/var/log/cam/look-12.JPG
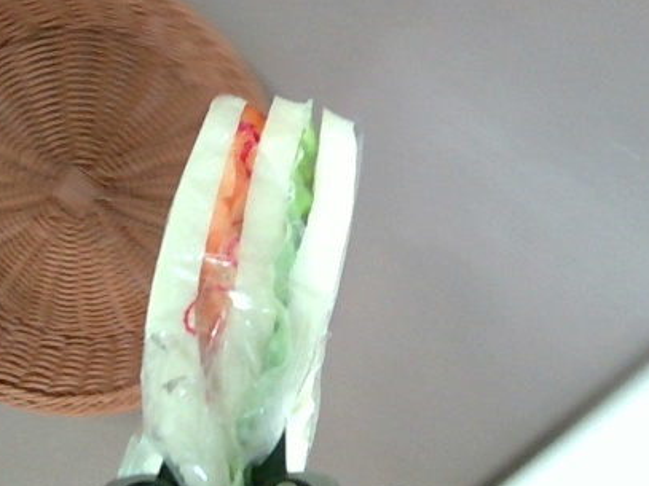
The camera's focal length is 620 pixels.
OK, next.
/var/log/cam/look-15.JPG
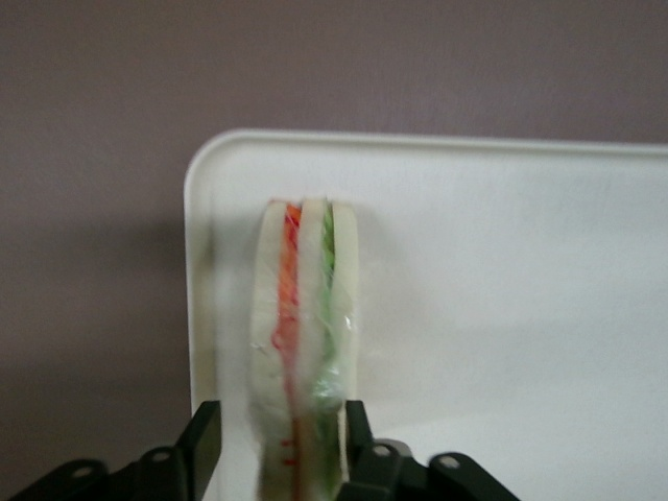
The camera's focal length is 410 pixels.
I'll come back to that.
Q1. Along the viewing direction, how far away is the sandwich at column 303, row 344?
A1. 0.150 m

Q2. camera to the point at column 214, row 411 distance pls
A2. 0.141 m

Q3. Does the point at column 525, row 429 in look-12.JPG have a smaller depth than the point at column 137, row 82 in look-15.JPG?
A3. no

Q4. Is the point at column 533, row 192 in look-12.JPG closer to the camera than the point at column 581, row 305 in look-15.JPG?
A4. no

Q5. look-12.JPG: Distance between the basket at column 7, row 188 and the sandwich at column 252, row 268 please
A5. 0.352 m

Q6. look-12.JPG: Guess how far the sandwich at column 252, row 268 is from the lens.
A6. 0.137 m

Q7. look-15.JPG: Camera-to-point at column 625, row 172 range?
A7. 0.235 m

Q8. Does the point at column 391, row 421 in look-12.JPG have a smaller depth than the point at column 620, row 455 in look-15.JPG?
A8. no

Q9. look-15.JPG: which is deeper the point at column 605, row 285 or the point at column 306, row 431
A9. the point at column 605, row 285

